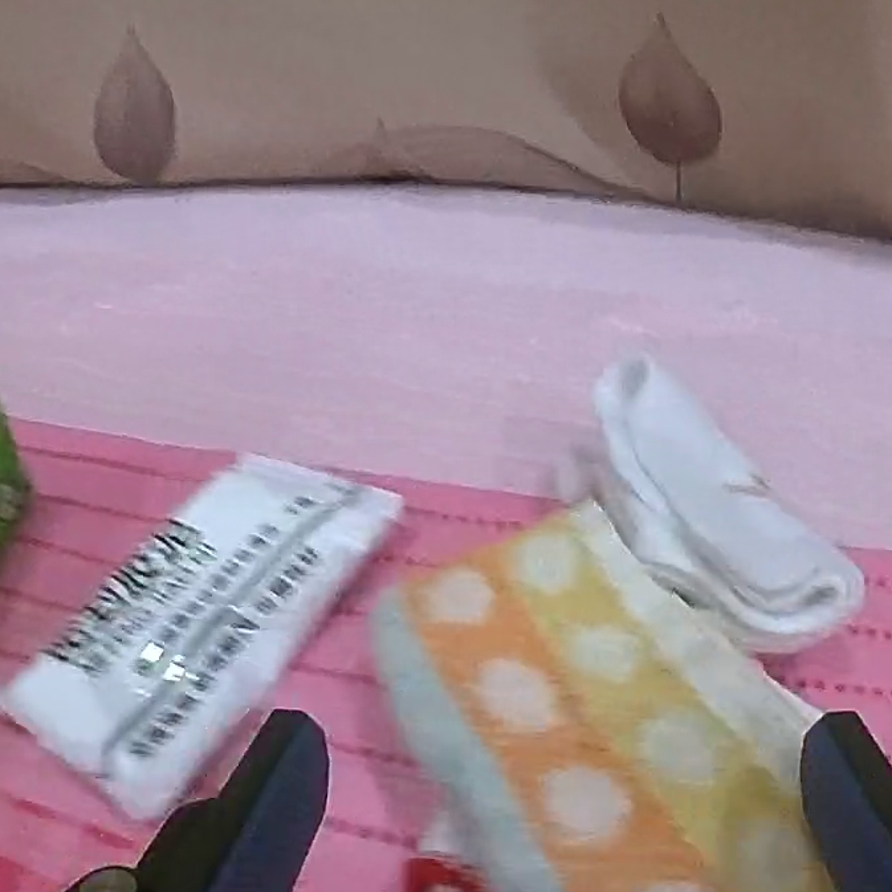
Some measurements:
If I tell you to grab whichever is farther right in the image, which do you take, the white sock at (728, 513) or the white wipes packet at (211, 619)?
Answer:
the white sock
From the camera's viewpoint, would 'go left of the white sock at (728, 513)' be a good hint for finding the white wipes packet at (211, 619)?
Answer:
yes
